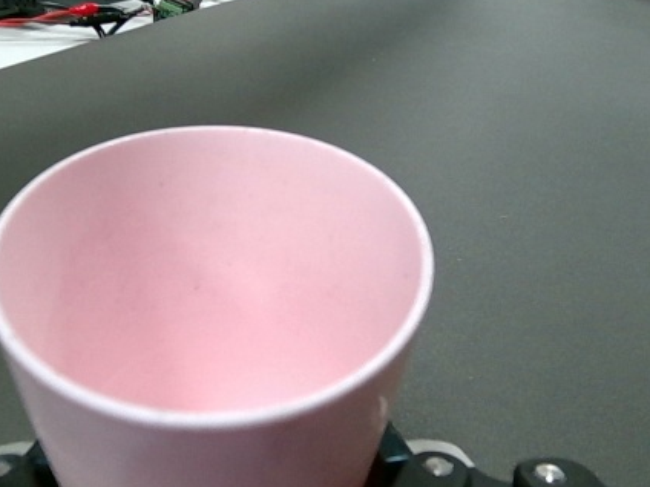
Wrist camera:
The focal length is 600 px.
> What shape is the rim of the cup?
The rim of the cup is round.
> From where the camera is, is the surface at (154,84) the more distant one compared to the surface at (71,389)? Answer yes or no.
Yes.
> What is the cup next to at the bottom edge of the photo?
The cup is next to the black gripper parts with metal screws.
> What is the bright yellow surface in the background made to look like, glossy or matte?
The surface is not bright yellow but dark grey, and it looks matte.
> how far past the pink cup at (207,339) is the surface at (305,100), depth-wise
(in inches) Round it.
10 inches.
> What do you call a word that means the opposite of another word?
A word that means the opposite of another word is called an antonym.
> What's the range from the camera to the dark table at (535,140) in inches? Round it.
15 inches.
